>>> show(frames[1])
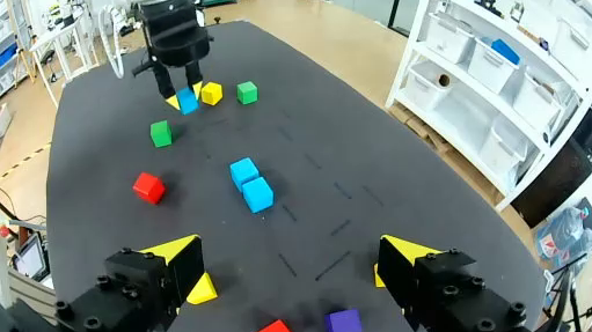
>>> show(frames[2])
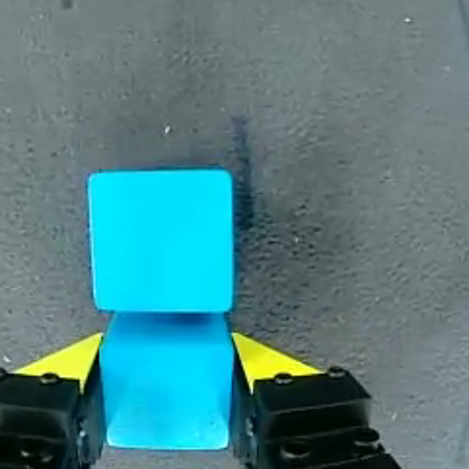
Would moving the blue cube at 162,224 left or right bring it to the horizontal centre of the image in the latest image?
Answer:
Right.
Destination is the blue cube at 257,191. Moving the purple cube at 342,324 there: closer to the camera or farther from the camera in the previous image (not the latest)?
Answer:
Farther.
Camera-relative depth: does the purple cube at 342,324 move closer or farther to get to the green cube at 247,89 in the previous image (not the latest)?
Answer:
Farther.
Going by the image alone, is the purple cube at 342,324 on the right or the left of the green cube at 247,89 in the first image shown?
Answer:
Right.
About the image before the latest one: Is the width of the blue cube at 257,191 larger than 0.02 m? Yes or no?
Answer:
Yes.
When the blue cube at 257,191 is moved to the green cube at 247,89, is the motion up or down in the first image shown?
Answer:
Up.
